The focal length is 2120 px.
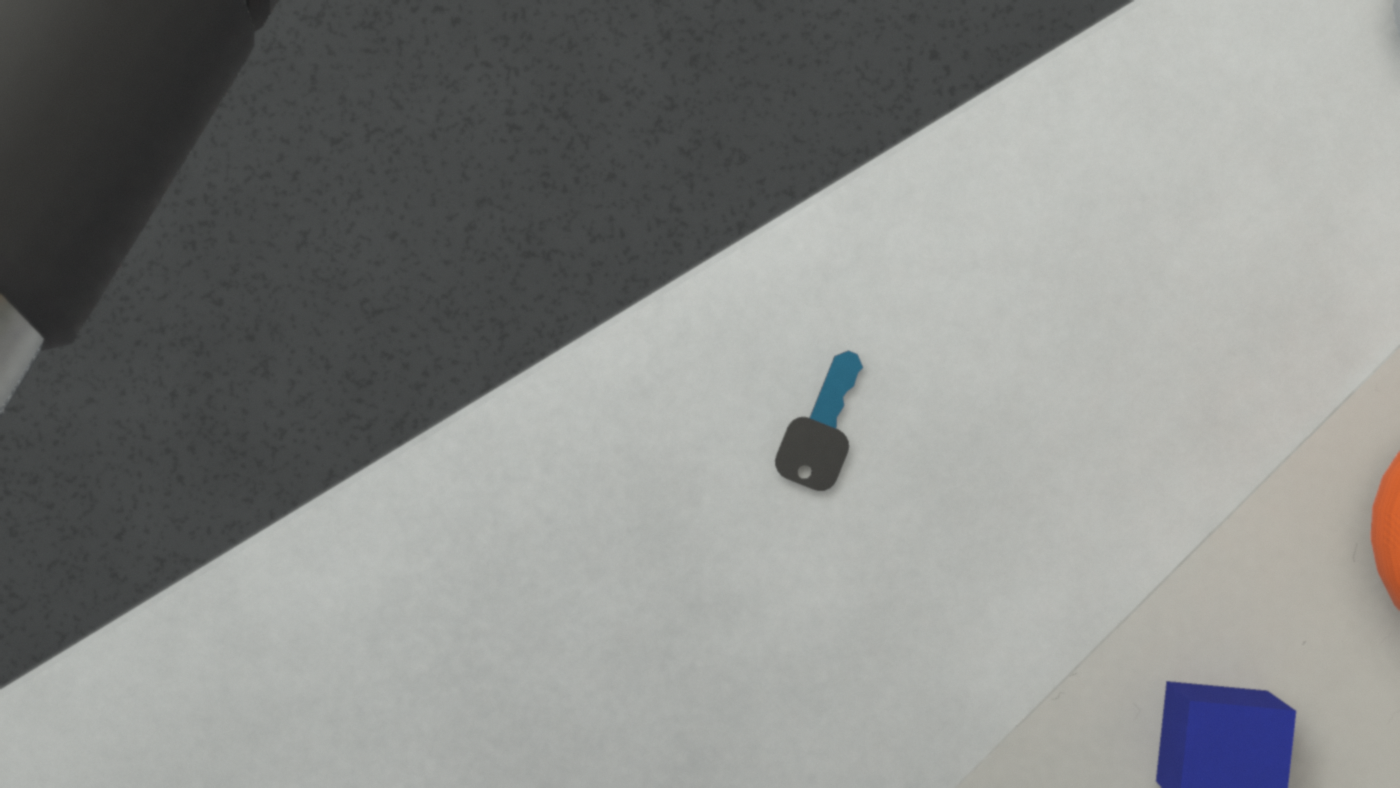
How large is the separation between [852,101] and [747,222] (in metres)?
0.097

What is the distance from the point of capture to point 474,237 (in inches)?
50.92

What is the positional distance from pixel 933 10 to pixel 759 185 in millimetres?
150

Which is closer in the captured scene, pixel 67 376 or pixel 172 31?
pixel 172 31

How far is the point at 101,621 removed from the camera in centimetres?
130.5

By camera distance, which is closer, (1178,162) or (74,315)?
(74,315)

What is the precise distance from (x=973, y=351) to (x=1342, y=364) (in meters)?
0.105

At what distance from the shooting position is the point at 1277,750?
1.883 feet

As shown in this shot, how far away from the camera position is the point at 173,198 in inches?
50.86

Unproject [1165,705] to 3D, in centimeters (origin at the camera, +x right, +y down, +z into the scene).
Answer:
(13.2, 8.8, 60.0)

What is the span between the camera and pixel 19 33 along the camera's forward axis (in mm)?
230

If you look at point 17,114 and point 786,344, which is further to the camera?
point 786,344

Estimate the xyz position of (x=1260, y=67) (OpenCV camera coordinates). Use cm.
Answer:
(15.8, -9.2, 59.6)

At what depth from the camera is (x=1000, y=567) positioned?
60.3cm

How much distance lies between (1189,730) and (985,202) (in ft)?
0.512

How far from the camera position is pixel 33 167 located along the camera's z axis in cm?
23.3

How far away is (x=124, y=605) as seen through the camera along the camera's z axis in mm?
1304
